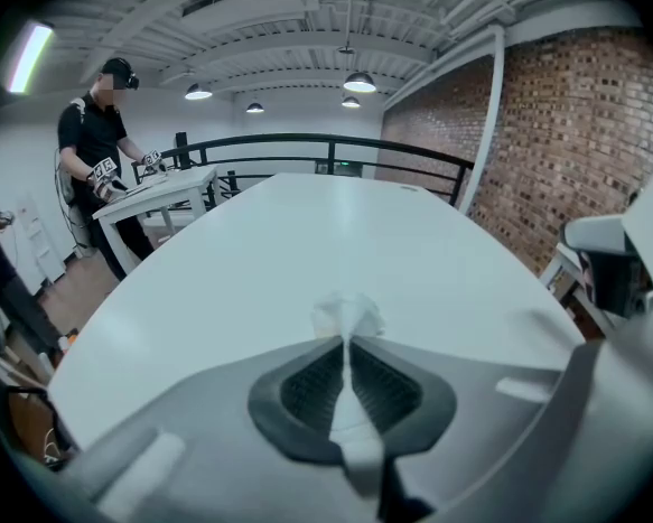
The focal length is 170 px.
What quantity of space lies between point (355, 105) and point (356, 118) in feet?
2.932

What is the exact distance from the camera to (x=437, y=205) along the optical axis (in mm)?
414

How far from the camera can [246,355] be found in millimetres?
105

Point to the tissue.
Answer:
(347, 317)

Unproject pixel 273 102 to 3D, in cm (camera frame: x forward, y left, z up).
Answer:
(389.4, 172.8, 490.4)

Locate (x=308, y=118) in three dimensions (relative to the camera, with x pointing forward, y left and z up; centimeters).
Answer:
(429.4, 63.6, 451.6)

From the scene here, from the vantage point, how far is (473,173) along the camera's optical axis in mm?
1241

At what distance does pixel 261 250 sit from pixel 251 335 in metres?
0.113

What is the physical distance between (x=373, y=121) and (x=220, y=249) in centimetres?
641.2

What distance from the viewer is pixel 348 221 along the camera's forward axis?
0.288 metres

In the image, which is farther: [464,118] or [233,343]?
[464,118]

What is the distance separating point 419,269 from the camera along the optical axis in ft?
0.628

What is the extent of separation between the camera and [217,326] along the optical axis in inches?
4.69

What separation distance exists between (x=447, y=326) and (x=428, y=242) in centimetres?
16.2

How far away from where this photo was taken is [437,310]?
0.141m

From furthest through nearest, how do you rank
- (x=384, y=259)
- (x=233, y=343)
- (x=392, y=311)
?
(x=384, y=259), (x=392, y=311), (x=233, y=343)

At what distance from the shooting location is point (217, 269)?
0.169 metres

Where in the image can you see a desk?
(159, 188)

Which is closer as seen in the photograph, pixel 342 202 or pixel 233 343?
pixel 233 343
